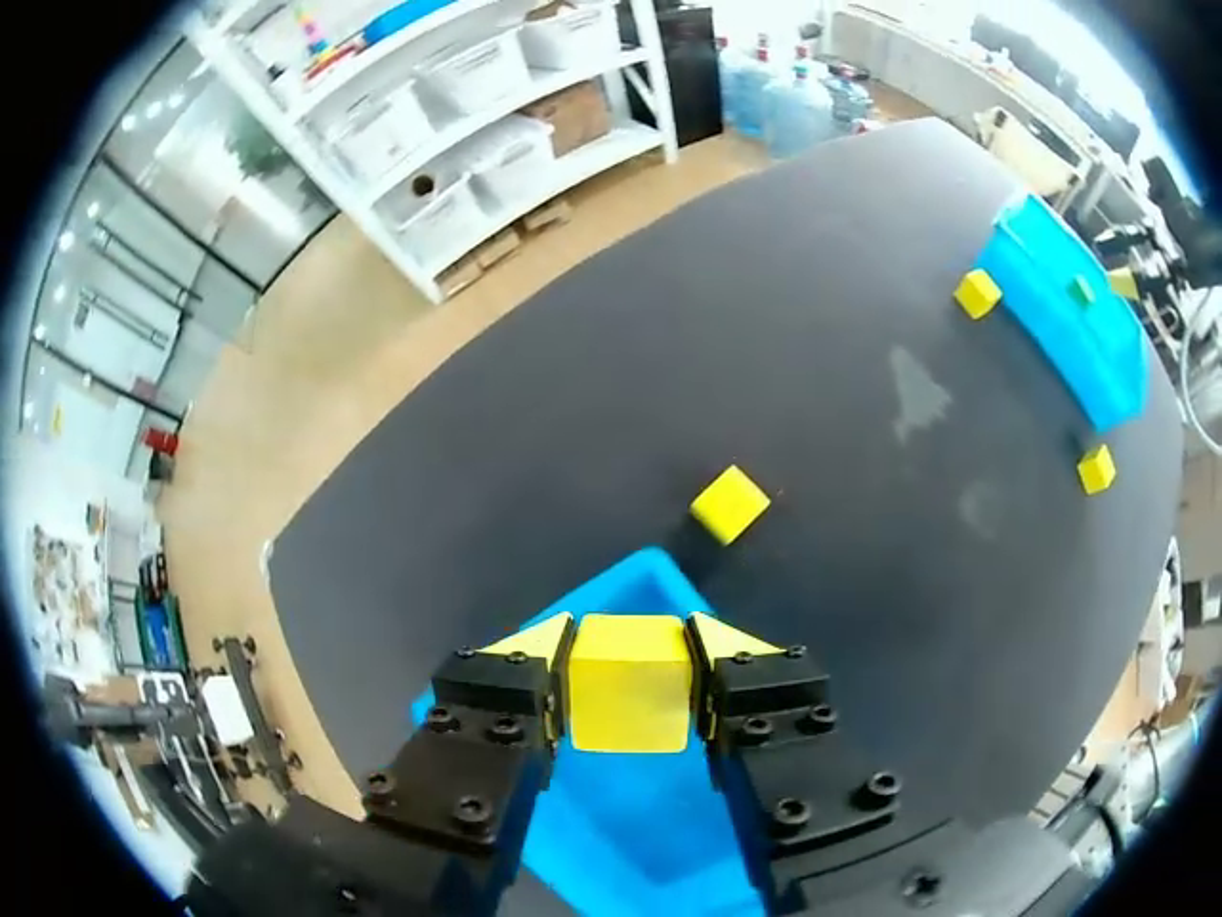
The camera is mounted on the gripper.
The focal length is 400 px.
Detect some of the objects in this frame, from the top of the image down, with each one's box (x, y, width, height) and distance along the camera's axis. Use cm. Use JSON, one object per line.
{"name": "white storage bin", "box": [456, 115, 100, 89], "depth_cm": 96.6}
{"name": "white storage bin", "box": [395, 176, 92, 90], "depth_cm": 104.5}
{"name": "cardboard box", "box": [521, 199, 52, 34], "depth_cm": 125.4}
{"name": "cardboard box", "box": [474, 227, 47, 42], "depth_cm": 126.4}
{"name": "cardboard box", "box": [437, 254, 46, 44], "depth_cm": 126.0}

